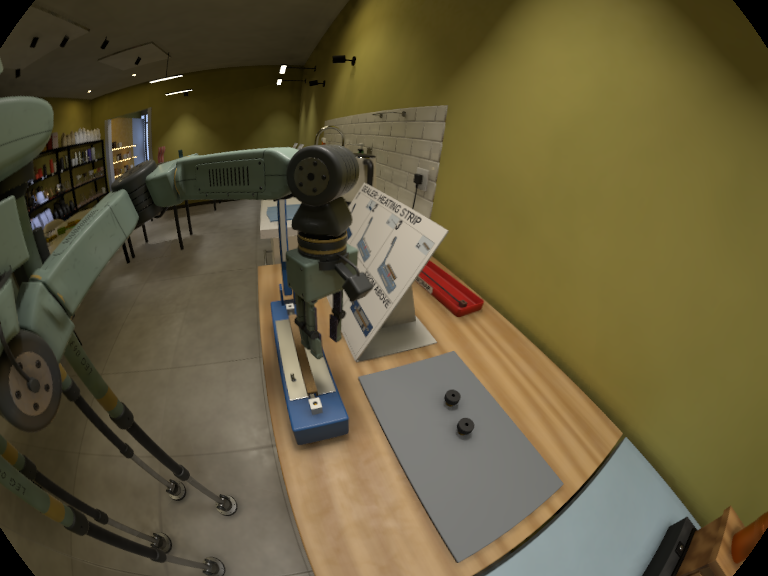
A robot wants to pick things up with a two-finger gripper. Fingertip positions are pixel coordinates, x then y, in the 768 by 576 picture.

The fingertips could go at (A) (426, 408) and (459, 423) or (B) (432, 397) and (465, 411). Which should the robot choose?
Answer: B

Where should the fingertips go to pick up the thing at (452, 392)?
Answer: [[438, 396], [462, 407]]

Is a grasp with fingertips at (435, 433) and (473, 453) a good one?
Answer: No

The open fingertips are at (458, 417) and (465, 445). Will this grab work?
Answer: Yes

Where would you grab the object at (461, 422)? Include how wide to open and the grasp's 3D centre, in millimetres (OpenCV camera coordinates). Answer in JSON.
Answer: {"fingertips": [[450, 423], [474, 437]], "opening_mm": 48, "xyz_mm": [129, 233, 392]}

